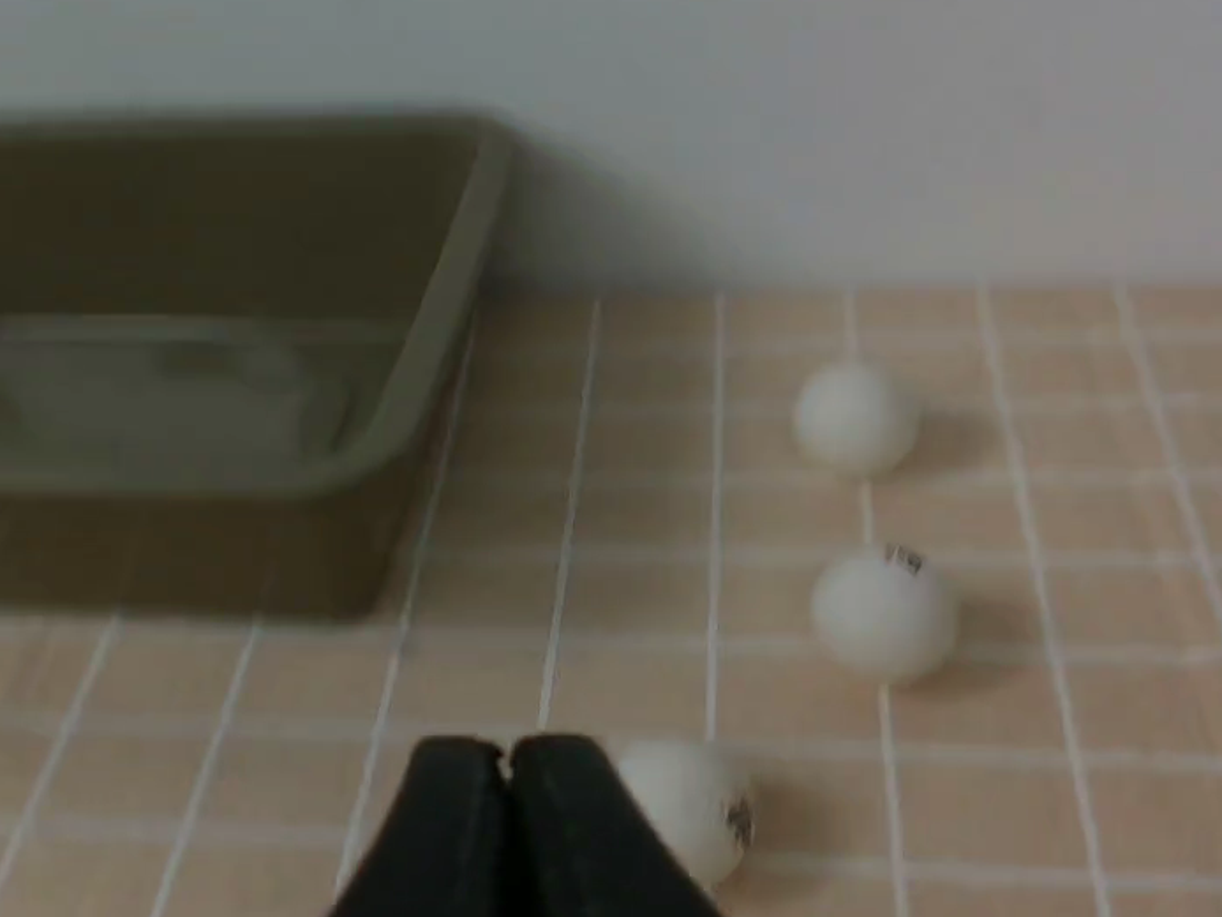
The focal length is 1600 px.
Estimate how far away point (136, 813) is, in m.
0.451
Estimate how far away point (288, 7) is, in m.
0.585
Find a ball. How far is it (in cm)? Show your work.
Pixel: (695, 806)
Edge pixels: (658, 740), (740, 863)
Size in pixels = sqrt((740 - 658)**2 + (863 - 740)**2) = 148 px
True size ~ 3.5 cm
Distance from the camera = focal length * true size / size in pixels = 1600 * 3.5 / 148 = 37.8 cm
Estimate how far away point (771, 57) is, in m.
0.565
